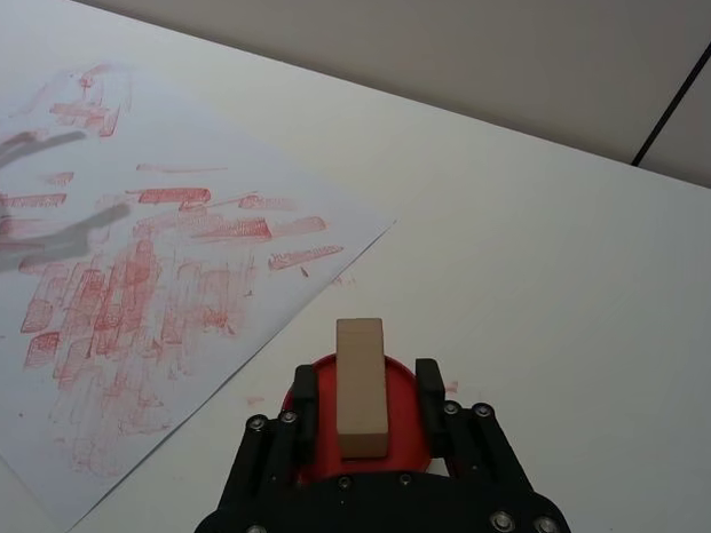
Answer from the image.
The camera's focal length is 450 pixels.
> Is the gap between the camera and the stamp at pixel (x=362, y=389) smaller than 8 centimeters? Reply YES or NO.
NO
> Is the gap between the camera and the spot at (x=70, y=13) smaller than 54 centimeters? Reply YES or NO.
YES
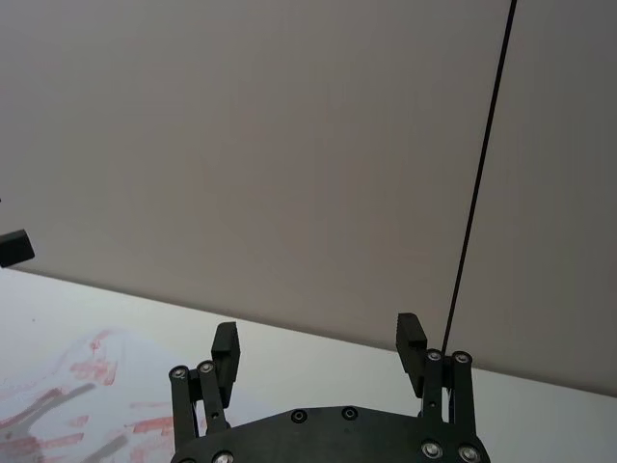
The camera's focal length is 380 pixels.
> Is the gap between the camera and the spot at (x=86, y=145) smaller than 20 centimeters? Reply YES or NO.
NO
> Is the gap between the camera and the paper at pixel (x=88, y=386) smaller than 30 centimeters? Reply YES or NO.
NO
